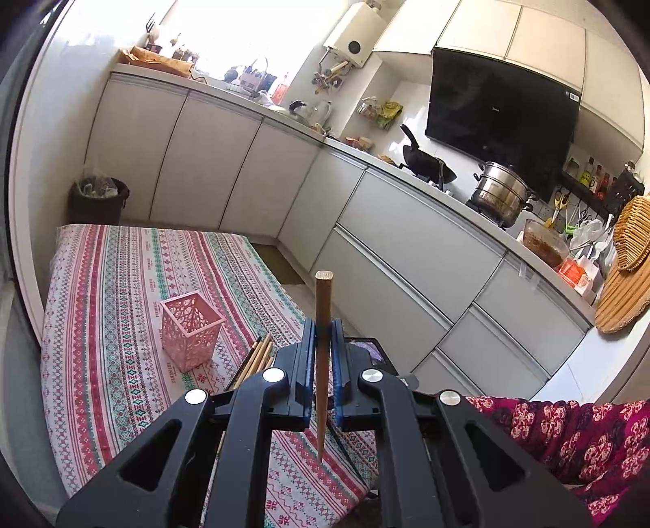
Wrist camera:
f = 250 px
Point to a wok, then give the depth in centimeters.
(427,161), 107.0 cm
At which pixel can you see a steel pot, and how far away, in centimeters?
(502,191), 84.1 cm
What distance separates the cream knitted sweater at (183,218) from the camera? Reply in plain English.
I don't see any cream knitted sweater in this image.
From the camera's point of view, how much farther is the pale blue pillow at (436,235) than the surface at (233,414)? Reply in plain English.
I can't spot any pale blue pillow.
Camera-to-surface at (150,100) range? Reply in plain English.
From the lens, the surface at (150,100) is about 67.3 cm away.
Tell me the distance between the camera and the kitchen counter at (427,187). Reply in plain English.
The kitchen counter at (427,187) is at a depth of 88.2 cm.
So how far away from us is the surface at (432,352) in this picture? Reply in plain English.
The camera is separated from the surface at (432,352) by 86.3 cm.
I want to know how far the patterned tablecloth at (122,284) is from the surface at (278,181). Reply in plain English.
The 3D distance between the patterned tablecloth at (122,284) and the surface at (278,181) comes to 108.7 cm.
